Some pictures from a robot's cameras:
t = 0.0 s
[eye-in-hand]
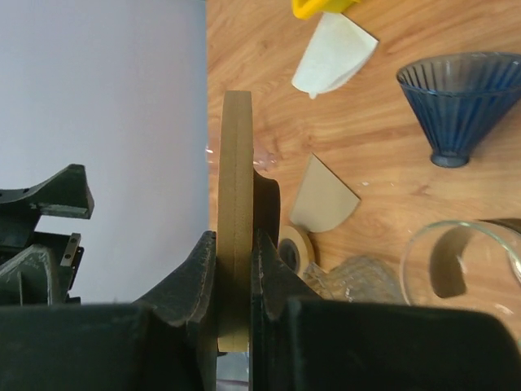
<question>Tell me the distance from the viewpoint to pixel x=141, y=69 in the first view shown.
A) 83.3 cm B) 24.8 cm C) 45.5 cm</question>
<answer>A</answer>
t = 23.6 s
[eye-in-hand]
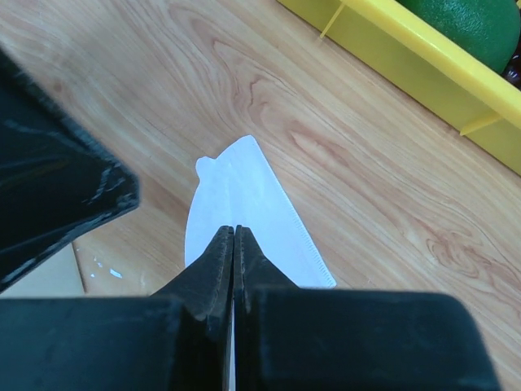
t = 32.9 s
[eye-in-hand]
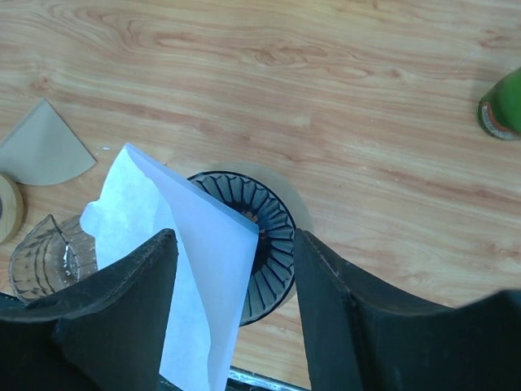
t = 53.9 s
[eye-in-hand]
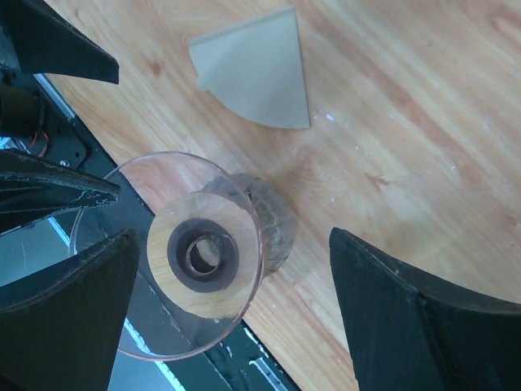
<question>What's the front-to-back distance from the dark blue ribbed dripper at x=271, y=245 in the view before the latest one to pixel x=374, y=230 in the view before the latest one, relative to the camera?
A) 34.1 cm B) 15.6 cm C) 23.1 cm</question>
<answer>B</answer>
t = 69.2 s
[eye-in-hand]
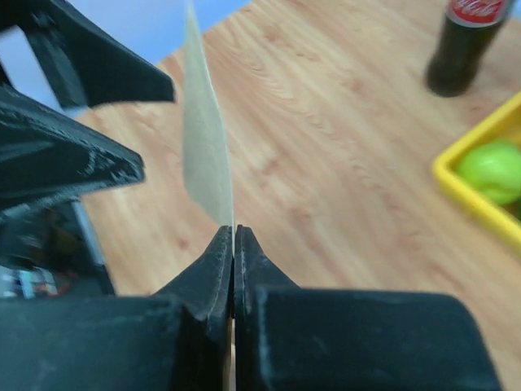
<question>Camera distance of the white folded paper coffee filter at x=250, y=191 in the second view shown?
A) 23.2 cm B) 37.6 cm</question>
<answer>A</answer>
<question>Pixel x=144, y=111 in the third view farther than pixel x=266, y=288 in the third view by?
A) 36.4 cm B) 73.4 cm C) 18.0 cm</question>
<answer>C</answer>
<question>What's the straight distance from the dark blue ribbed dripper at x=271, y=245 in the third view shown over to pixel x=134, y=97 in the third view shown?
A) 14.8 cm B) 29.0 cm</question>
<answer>B</answer>
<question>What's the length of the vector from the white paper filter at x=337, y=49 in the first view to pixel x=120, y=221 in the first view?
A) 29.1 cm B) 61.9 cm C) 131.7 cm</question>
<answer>B</answer>
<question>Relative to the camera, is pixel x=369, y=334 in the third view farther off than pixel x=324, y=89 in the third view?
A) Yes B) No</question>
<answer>B</answer>
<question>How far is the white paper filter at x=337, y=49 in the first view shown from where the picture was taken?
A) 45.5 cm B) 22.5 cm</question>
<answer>A</answer>
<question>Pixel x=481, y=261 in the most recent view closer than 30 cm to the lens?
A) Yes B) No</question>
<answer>B</answer>
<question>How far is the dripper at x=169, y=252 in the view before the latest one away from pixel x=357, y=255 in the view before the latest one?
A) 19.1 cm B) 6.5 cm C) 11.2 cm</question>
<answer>A</answer>
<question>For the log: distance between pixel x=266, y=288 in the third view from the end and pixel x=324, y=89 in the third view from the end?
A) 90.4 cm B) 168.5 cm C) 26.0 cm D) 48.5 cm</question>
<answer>C</answer>
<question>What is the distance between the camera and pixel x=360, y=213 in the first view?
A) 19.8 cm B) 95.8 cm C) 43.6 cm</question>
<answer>C</answer>
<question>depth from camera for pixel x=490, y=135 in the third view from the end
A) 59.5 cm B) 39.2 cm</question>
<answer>B</answer>
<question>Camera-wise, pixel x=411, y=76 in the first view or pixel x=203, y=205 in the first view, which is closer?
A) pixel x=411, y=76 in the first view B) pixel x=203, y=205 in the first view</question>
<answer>A</answer>
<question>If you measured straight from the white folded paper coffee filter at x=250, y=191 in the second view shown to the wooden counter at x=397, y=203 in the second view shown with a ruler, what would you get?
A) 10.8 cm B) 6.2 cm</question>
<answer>A</answer>
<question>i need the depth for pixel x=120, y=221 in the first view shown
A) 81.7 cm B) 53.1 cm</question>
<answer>A</answer>
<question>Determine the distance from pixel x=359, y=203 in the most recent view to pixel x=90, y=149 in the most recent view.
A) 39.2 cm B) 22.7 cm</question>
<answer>A</answer>
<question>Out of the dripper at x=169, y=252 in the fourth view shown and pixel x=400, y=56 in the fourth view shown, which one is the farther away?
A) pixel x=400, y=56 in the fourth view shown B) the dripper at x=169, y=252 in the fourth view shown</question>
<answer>A</answer>
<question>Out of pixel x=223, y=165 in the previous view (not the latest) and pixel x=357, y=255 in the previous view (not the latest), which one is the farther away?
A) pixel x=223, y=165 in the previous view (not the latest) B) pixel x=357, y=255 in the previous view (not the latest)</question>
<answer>A</answer>
